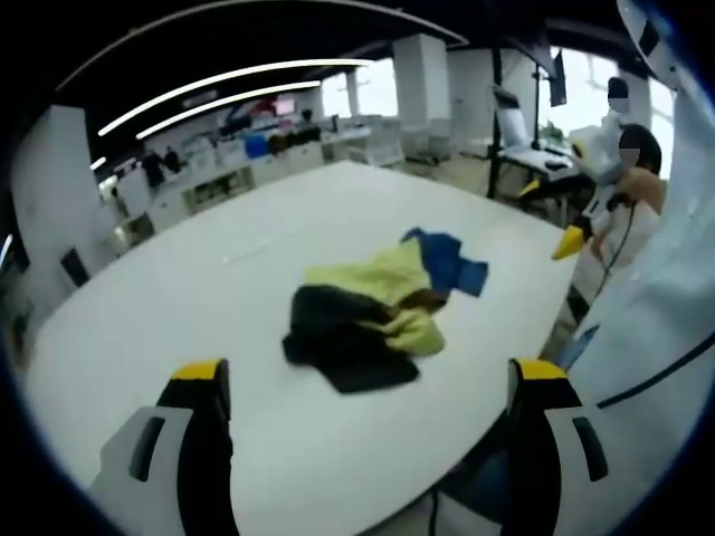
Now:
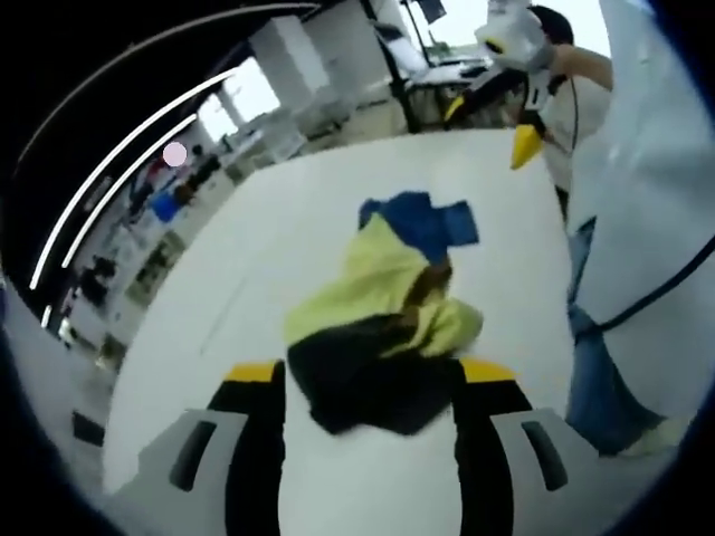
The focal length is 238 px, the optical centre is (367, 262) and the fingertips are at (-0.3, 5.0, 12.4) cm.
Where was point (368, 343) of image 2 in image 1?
[355, 311]
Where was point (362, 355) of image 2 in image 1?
[346, 316]
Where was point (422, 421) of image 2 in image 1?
[359, 387]
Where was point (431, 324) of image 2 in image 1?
[404, 323]
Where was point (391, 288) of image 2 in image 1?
[394, 287]
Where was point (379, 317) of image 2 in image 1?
[375, 300]
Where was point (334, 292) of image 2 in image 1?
[354, 269]
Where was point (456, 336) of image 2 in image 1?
[416, 343]
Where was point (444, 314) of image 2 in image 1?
[416, 322]
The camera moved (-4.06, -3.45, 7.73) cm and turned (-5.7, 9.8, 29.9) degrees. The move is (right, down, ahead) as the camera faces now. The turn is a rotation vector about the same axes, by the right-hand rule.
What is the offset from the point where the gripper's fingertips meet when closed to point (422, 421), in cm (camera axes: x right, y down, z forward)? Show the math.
In image 1: (359, 387)
Lens distortion: too large to triangulate
Depth by eye ≈ 18.7 cm
Right of the camera ≈ 5.3 cm
Down from the camera ≈ 15.3 cm
Offset = (right, down, depth) - fingertips = (5.3, 15.3, 18.7) - (-0.3, 5.0, 12.4) = (5.6, 10.3, 6.3) cm
Between the fingers? no
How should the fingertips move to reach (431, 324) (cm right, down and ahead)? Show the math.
In image 1: (404, 323)
Lens distortion: small
Without the rotation = (404, 323) rotated by (5.7, -9.8, -29.9) degrees = (383, 283)
Parallax in x = 383 - 431 = -48 px
Pixels from centre = 383 - 367 = 16 px
Depth = (focal length × move right - pixels from centre × move ahead) / parallax = (238 × (-4.06) - 16 × 7.73) / (-48) = (-966.28 - 123.68) / (-48) = -1089.96 / (-48) = 22.7 cm
Right of the camera ≈ 6.5 cm
Down from the camera ≈ 6.2 cm
Offset = (right, down, depth) - fingertips = (6.5, 6.2, 22.7) - (-0.3, 5.0, 12.4) = (6.8, 1.2, 10.3) cm
Between the fingers? no
